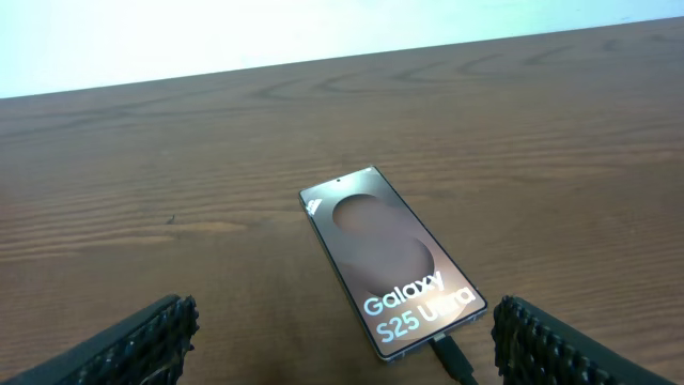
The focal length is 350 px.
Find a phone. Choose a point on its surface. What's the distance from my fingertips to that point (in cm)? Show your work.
Where the fingertips would meet: pixel (341, 315), depth ≈ 9.5 cm
Phone: pixel (414, 297), depth ≈ 22.7 cm
Forward = object depth - fingertip depth = 22.7 - 9.5 = 13.2 cm
Right of the fingertips ≈ 4.6 cm
Down from the fingertips ≈ 3.5 cm
Distance = √(forward² + right² + down²) = √(13.2² + 4.6² + 3.5²) = 14.4 cm
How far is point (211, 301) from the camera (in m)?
0.241
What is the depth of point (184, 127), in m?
0.423
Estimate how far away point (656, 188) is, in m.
0.298
